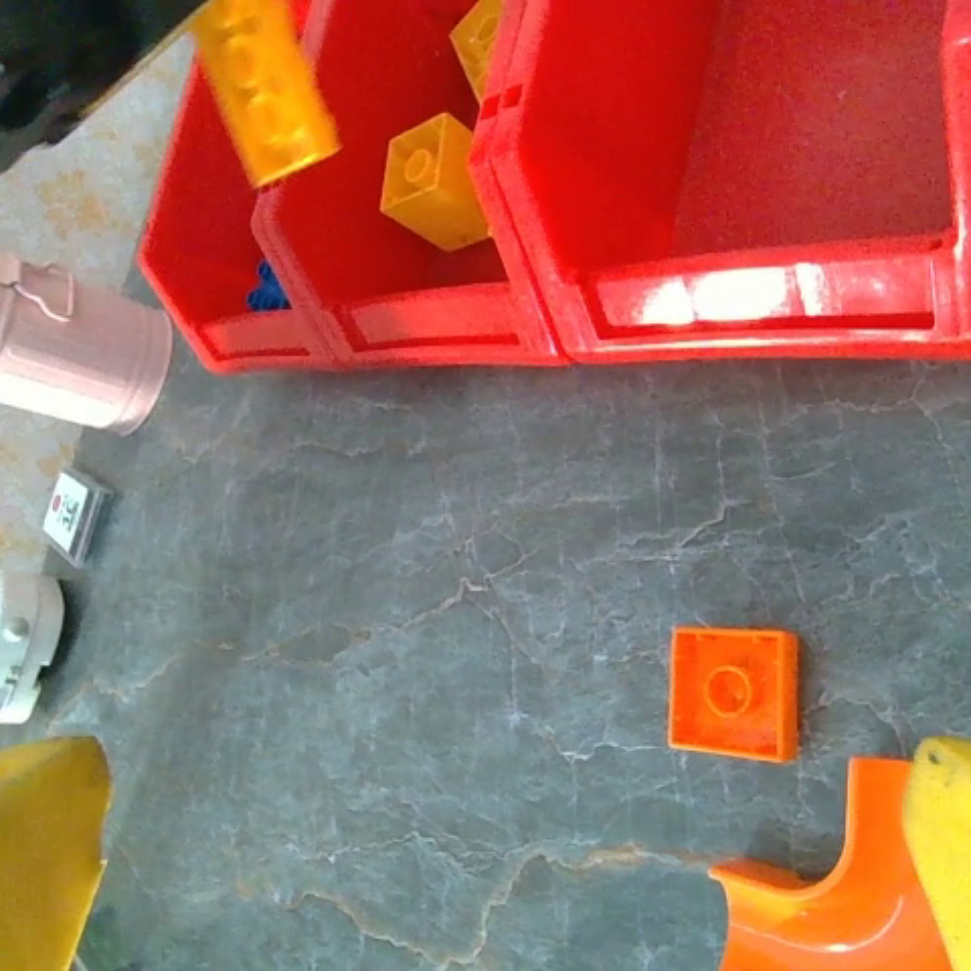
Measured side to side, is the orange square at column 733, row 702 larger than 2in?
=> nope
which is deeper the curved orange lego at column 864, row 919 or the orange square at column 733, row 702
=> the orange square
